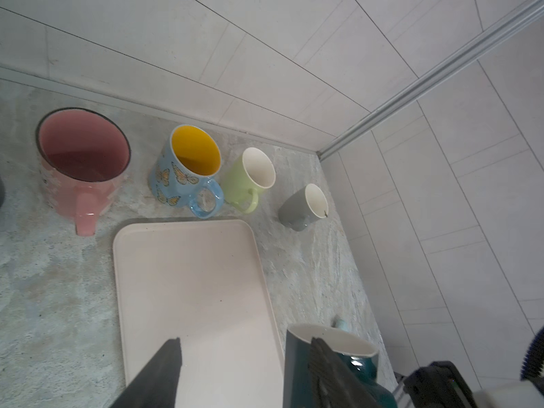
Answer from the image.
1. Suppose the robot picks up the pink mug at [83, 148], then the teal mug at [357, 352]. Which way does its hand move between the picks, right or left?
Right.
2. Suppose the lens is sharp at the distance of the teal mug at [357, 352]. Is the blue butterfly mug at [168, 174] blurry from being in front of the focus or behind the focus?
Behind the focus.
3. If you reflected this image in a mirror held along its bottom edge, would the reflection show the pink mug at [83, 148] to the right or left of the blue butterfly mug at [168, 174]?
Left.
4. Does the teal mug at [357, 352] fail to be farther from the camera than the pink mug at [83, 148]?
Yes.
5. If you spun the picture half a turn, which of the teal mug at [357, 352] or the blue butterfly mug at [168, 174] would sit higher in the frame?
The teal mug.
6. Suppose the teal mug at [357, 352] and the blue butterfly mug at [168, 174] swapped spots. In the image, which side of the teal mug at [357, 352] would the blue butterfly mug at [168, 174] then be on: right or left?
Right.
